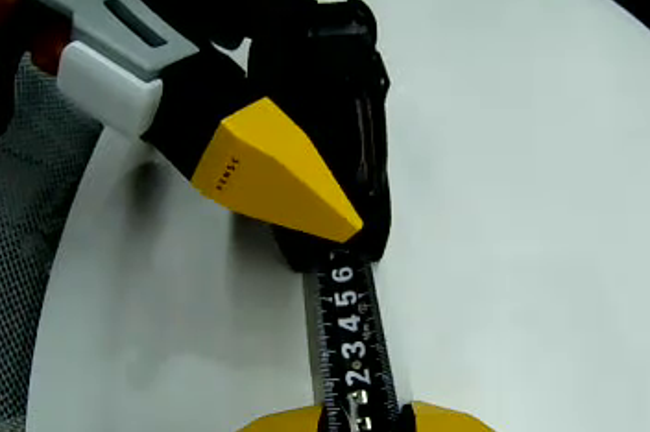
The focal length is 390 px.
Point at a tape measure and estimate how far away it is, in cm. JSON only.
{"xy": [359, 401], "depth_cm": 10.7}
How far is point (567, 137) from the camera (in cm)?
20.9
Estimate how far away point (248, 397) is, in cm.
12.8
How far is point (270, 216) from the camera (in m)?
0.12
